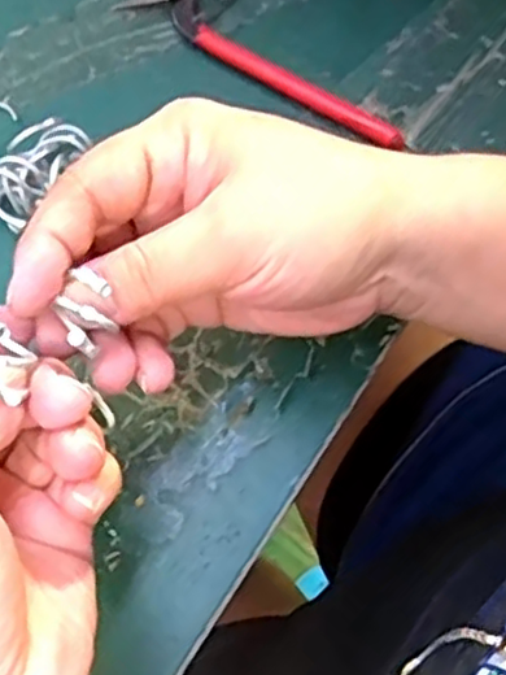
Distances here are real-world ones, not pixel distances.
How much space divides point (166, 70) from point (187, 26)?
0.83 inches

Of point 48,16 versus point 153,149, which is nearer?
point 153,149

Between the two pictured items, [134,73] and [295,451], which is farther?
[134,73]

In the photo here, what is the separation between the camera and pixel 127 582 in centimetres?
30.2

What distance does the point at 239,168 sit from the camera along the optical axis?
0.773ft

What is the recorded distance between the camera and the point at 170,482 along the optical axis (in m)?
0.310

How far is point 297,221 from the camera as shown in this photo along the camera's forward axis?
9.17 inches

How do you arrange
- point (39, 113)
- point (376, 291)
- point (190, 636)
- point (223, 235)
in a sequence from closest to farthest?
1. point (223, 235)
2. point (376, 291)
3. point (190, 636)
4. point (39, 113)

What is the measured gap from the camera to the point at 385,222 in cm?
24.1

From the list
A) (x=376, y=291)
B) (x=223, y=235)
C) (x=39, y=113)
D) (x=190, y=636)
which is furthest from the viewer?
(x=39, y=113)

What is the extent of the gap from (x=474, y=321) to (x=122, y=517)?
143 millimetres

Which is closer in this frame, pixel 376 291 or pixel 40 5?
pixel 376 291

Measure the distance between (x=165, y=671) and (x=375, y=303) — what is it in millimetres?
149

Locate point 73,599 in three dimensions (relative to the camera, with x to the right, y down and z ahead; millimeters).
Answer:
(-50, 73, 234)

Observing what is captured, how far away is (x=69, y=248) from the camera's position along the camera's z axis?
23.5 cm

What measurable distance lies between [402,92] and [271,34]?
6.4 centimetres

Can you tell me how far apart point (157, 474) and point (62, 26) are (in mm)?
206

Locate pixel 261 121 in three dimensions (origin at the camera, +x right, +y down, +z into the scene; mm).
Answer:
(2, -63, 245)

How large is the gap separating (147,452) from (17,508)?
78 millimetres

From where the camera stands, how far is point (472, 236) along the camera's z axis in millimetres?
251

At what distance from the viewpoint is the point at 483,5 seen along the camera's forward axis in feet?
1.244

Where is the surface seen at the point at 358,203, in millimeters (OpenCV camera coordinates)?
(30, -38, 240)

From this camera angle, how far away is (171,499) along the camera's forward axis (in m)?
0.308
